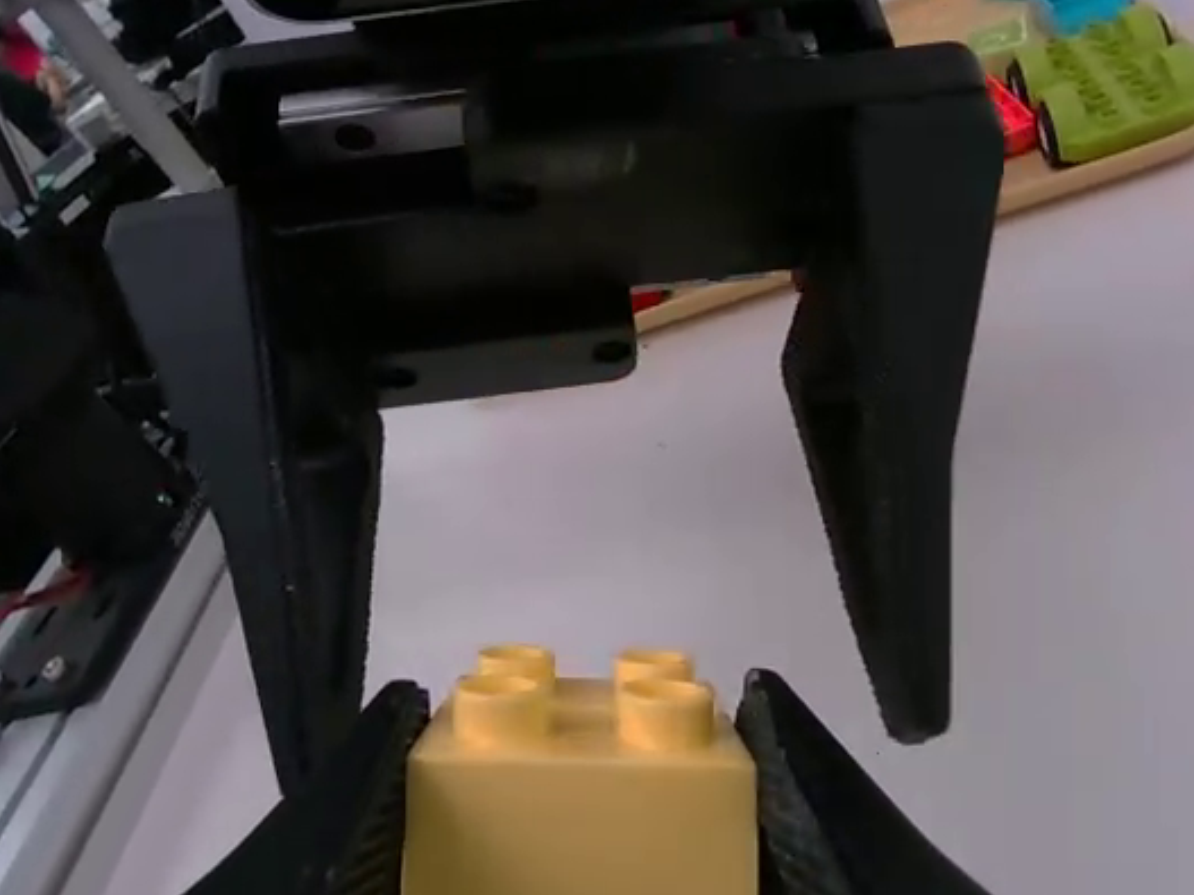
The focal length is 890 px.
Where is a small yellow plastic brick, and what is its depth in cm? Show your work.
Position in the image: (576, 805)
Edges: (408, 790), (753, 790)
Size in the image = 753 - 408 = 345 px
Actual size: about 3.0 cm
Depth = focal length * actual size / size in the image = 890 * 3.0 / 345 = 7.7 cm
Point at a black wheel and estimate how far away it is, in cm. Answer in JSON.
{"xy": [1045, 114], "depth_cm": 36.9}
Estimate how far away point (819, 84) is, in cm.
11.6
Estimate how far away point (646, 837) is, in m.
0.078
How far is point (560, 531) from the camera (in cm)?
36.3
